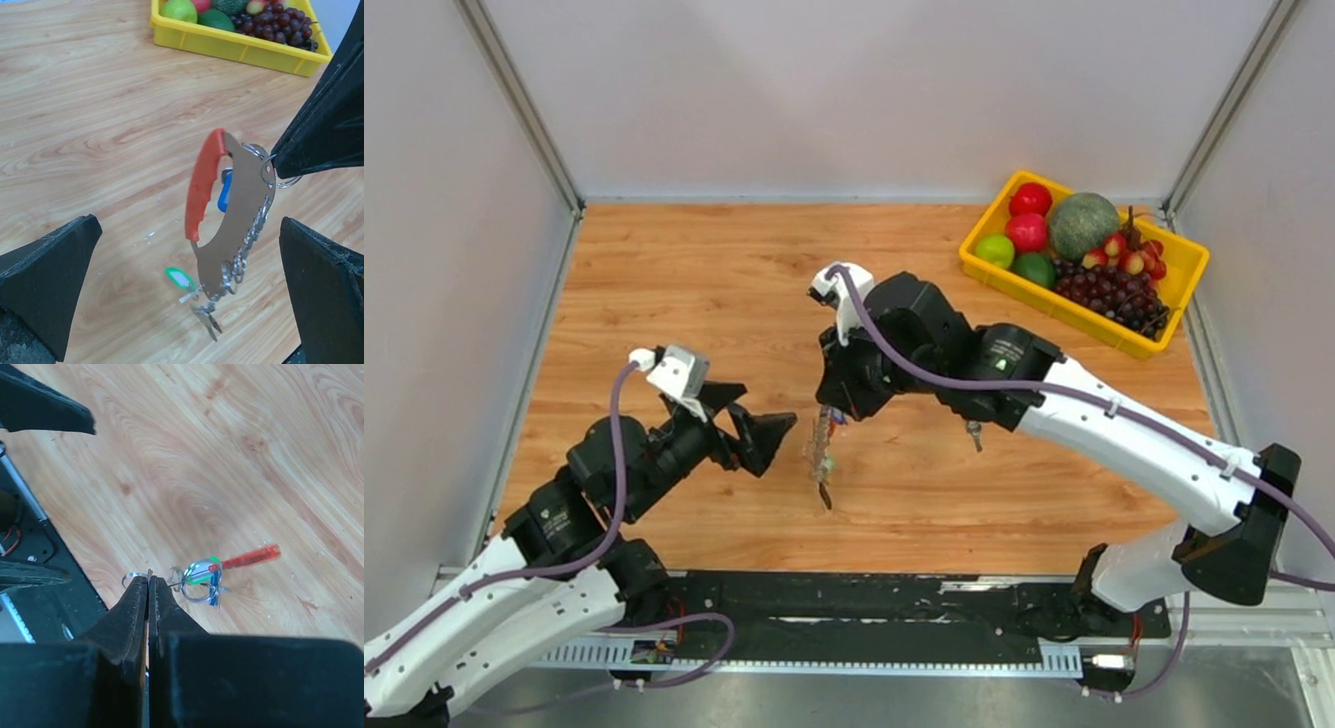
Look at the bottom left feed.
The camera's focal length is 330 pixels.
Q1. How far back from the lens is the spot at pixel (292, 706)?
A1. 31 millimeters

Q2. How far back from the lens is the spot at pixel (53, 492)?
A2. 450 millimeters

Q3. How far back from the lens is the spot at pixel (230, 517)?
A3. 401 millimeters

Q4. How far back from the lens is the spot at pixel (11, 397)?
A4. 157 millimeters

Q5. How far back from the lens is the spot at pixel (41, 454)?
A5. 457 millimeters

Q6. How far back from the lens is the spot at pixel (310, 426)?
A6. 388 millimeters

